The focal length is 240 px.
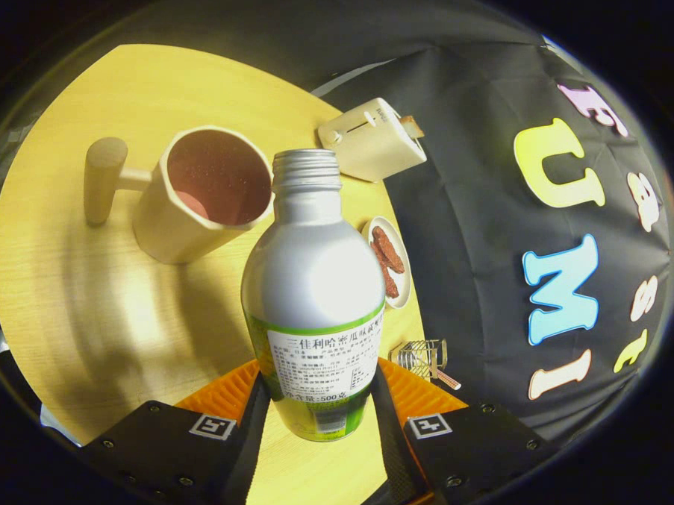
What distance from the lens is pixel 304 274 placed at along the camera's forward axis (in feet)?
0.263

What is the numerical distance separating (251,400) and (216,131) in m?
0.195

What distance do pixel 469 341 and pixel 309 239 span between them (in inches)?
29.73

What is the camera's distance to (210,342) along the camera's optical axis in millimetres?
202

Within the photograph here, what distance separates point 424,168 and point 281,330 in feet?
2.484

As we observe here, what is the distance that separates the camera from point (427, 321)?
705mm

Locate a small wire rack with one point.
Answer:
(420, 357)

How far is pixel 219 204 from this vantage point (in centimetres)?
21.6

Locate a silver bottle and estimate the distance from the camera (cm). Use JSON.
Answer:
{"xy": [314, 285], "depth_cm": 8.0}

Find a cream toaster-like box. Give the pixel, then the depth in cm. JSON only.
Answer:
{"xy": [372, 139], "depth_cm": 39.8}

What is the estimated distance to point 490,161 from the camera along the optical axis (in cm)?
57.6

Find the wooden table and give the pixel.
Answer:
(92, 300)

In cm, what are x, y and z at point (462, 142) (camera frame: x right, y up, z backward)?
(39.3, 39.5, -61.6)

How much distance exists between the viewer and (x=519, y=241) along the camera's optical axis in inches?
21.65

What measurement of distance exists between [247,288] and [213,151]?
0.152m

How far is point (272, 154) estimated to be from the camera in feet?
1.195

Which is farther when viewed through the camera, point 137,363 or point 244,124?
point 244,124

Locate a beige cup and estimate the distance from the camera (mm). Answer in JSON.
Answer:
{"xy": [204, 195], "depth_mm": 217}

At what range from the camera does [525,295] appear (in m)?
0.538

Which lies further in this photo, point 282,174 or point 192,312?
point 192,312

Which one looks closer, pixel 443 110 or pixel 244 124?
pixel 244 124

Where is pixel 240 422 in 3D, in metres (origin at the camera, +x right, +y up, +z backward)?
(-0.037, -0.077, -0.068)
